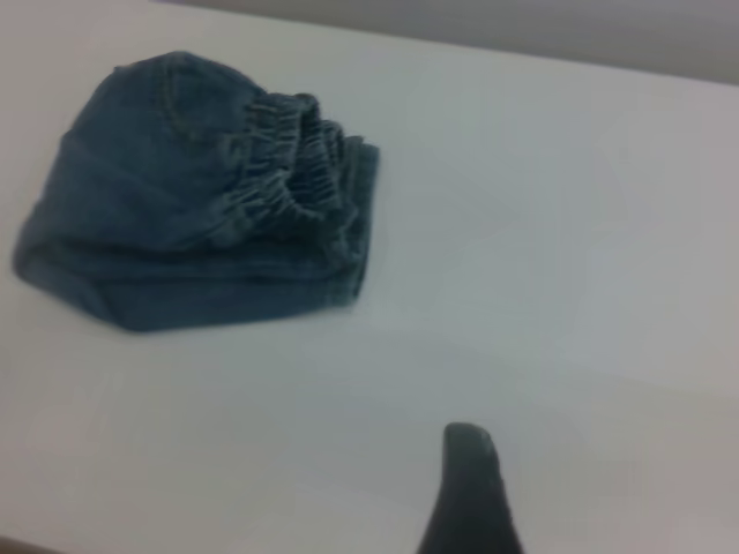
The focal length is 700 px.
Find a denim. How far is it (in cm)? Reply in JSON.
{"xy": [203, 201], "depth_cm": 52.7}
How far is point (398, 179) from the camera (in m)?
0.633
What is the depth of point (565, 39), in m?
0.774
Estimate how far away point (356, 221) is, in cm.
57.2
